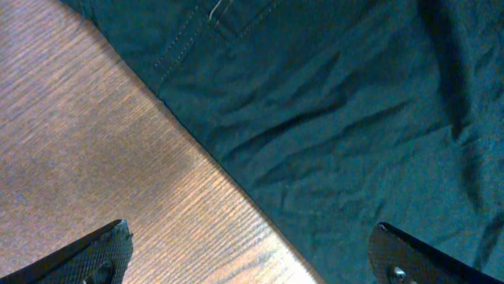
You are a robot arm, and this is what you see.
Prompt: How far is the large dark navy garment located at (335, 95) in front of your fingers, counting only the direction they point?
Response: Approx. 5.2 in.

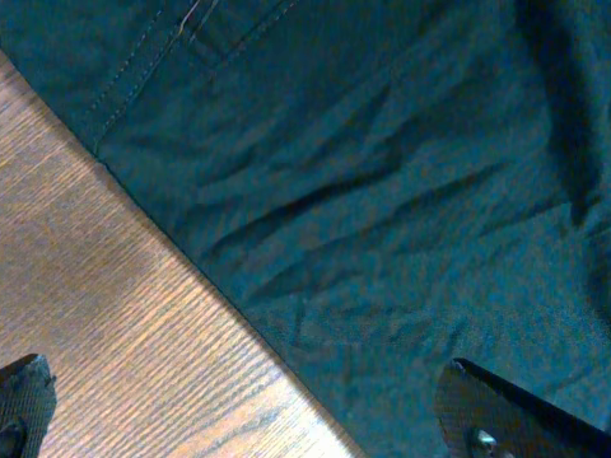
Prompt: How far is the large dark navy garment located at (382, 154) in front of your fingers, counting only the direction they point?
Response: Approx. 5.2 in.

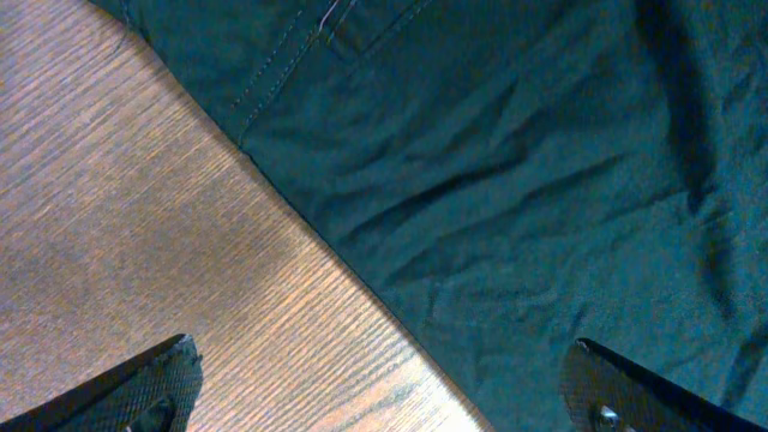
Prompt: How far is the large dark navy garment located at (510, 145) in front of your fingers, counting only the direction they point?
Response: Approx. 5.2 in.

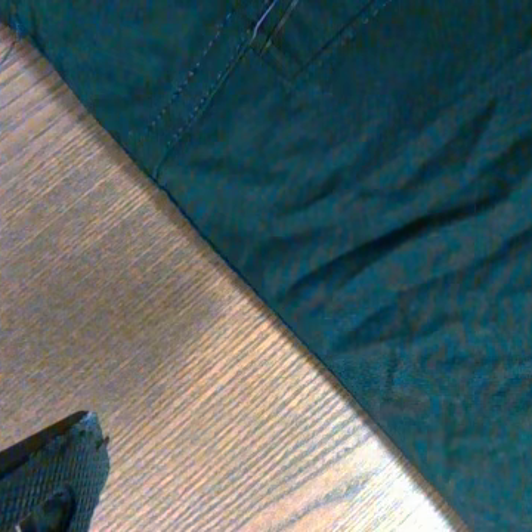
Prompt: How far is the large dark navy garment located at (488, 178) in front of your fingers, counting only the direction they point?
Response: Approx. 5.2 in.

